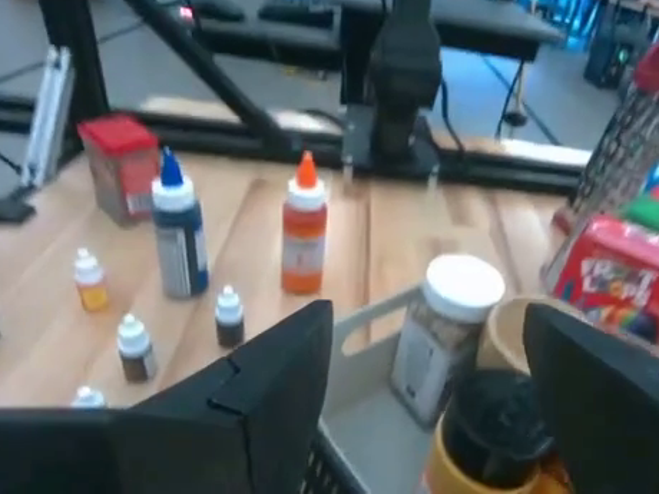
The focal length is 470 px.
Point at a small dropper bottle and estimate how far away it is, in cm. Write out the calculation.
Position in the image: (88, 271)
Edges: (84, 247), (95, 311)
Size in pixels = sqrt((95 - 84)**2 + (311 - 247)**2) = 65 px
Actual size ~ 4.9 cm
Depth = focal length * actual size / size in pixels = 470 * 4.9 / 65 = 35.4 cm
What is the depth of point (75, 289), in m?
0.36
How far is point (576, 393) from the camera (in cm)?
8.1
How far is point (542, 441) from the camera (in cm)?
18.0
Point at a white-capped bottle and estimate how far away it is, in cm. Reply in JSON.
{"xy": [135, 345], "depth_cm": 28.5}
